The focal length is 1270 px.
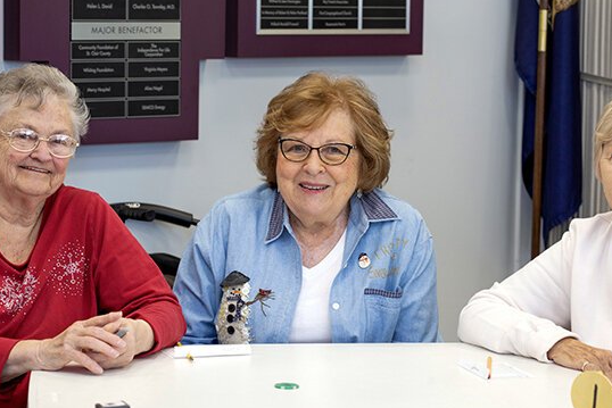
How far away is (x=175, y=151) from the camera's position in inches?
153

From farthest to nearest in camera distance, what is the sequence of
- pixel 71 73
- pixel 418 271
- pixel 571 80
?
pixel 571 80 → pixel 71 73 → pixel 418 271

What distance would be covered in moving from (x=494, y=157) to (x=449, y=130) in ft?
0.73

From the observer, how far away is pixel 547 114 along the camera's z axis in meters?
4.39

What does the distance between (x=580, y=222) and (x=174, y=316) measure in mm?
875

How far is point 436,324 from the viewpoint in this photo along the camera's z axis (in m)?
2.82

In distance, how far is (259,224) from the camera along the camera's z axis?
9.07 ft

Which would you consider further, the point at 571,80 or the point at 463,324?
the point at 571,80

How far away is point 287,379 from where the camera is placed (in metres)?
2.29

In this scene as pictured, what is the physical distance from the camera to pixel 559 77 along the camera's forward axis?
14.1ft

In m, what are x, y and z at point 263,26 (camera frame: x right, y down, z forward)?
(-0.13, -0.55, 3.92)

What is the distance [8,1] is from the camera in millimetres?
3505

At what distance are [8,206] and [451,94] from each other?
2.20 m

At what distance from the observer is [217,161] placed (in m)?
3.98

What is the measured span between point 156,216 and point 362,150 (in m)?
1.12

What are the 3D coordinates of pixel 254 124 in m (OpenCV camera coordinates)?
(-0.16, -0.25, 4.02)

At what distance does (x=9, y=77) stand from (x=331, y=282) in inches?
31.2

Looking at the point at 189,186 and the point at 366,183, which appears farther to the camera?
the point at 189,186

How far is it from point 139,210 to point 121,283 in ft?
3.69

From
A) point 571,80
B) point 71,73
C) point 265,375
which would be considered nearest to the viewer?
point 265,375

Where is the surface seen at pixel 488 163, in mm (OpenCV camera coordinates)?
(654, -147, 4526)

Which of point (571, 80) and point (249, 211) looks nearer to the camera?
point (249, 211)

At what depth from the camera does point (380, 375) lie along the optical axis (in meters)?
2.34
